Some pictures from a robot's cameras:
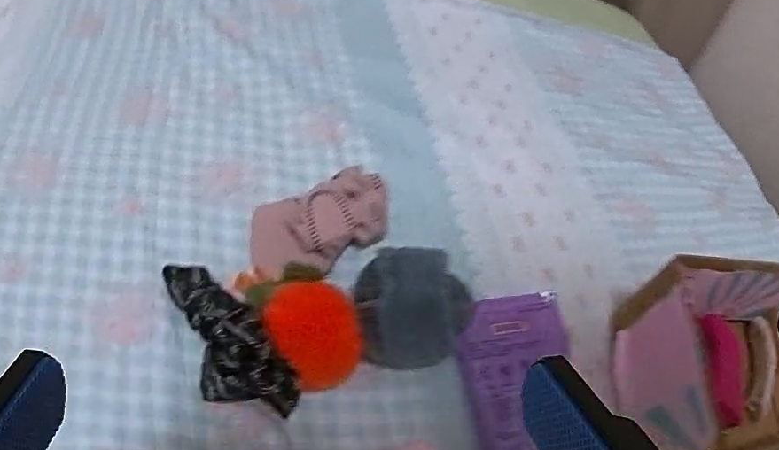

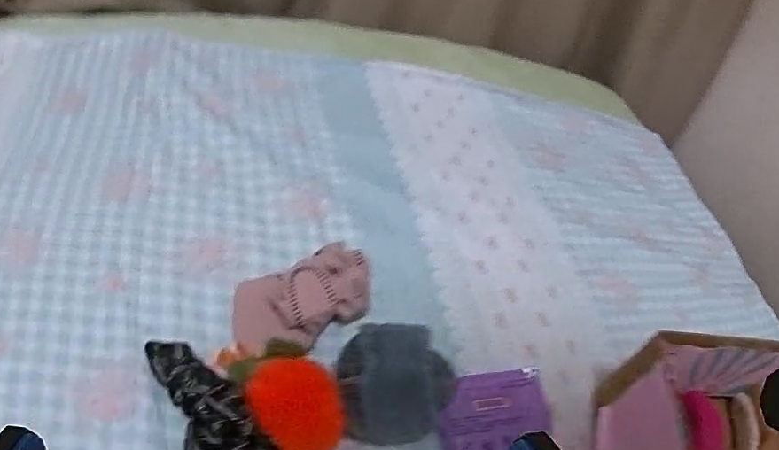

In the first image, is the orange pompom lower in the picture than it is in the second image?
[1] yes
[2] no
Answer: 2
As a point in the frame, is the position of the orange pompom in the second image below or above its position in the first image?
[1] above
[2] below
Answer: 2
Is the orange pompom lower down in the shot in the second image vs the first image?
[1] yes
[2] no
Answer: 1
